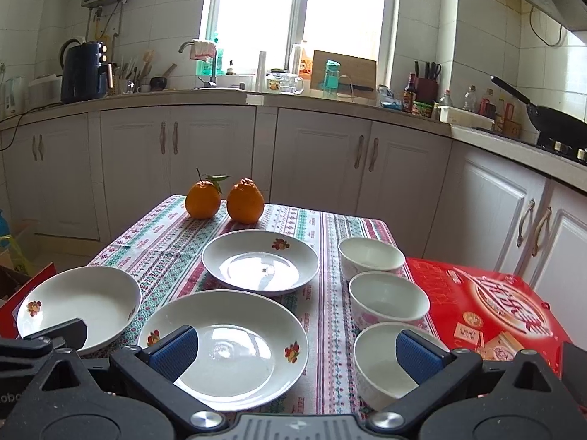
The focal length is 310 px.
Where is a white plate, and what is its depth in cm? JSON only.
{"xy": [268, 263], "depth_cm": 51.8}
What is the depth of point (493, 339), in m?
0.418
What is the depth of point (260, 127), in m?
1.172
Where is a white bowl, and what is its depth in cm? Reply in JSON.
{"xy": [381, 297], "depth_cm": 43.0}
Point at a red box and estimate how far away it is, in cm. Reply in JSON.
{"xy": [491, 314], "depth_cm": 47.5}
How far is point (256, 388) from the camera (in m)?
0.290
